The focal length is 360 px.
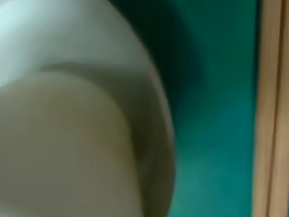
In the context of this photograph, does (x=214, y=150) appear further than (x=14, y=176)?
Yes

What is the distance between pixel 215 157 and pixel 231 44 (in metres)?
0.045

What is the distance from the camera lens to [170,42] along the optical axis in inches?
5.28

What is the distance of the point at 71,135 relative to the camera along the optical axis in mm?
96

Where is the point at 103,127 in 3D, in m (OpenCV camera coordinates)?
(-0.013, 0.006, 0.112)

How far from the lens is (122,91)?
137 mm

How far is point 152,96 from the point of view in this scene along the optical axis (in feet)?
0.438

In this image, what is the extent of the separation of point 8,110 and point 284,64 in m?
0.092

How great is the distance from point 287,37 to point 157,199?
7.5 centimetres

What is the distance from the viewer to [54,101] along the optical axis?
10.9cm

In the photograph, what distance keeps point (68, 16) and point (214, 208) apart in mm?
98

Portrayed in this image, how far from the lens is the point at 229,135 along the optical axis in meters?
0.140

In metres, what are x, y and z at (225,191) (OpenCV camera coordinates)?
(0.034, 0.034, 0.146)

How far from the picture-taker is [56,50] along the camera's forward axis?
13.9 cm

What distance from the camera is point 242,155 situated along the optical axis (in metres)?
0.141

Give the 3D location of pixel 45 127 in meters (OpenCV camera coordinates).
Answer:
(-0.026, 0.005, 0.094)

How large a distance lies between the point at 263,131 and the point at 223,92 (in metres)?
0.021

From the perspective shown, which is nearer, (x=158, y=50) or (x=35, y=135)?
(x=35, y=135)

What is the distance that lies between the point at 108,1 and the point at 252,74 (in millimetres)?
58

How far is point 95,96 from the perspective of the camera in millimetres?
127

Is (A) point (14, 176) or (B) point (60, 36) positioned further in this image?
(B) point (60, 36)
